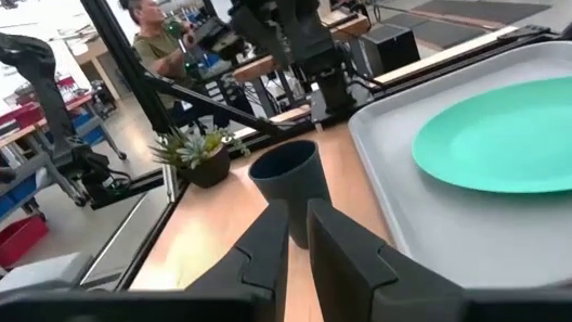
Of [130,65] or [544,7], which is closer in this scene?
[130,65]

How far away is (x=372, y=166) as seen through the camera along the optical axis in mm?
465

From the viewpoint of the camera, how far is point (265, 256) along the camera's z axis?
2.68 inches

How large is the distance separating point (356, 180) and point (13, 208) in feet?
12.843

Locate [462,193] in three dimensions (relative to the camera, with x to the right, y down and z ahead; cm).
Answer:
(18.7, 3.4, 38.2)

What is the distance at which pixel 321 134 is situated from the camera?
0.698 m

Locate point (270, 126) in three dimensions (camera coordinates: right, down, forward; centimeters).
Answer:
(-3.4, -7.4, 74.4)

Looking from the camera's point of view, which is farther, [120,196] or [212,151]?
[120,196]

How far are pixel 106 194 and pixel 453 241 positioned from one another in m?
0.773

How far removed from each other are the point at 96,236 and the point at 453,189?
3.208m

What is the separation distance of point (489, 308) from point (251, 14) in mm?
368

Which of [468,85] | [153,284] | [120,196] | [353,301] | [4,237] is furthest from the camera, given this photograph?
[4,237]

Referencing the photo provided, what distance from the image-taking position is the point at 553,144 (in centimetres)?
38.8

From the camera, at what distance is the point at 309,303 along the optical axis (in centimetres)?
33.6

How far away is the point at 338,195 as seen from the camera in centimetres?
48.2

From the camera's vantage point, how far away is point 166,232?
23.50 inches

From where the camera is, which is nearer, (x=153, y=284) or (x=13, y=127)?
(x=153, y=284)

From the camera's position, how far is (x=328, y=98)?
2.343 ft

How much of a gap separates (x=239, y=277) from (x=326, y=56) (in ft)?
2.106

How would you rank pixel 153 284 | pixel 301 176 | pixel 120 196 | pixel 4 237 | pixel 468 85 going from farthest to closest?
pixel 4 237, pixel 120 196, pixel 468 85, pixel 153 284, pixel 301 176

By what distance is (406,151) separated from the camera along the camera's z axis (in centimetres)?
50.5

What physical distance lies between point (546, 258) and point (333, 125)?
0.470m

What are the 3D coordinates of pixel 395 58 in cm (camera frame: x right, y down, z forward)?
(80.8, -76.0, 260.7)
